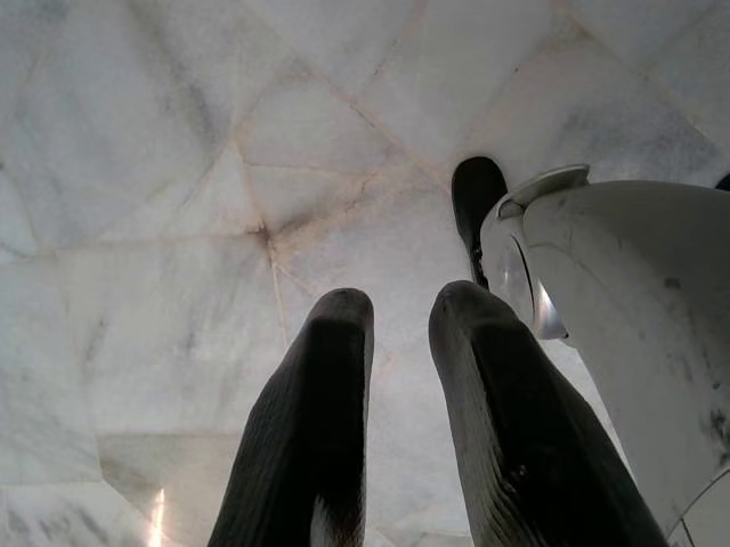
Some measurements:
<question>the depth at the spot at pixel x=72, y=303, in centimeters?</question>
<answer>I'd say 75.4 cm.</answer>
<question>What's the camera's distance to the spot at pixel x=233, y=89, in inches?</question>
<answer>It's 24.9 in away.</answer>
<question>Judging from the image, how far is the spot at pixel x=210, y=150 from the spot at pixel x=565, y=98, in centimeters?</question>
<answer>Around 47.8 cm.</answer>
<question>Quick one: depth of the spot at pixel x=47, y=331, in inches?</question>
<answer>The spot at pixel x=47, y=331 sits about 30.5 in away.</answer>
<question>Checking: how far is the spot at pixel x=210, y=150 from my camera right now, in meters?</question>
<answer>Looks like 0.656 m.</answer>
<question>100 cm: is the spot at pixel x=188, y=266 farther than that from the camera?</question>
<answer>no</answer>
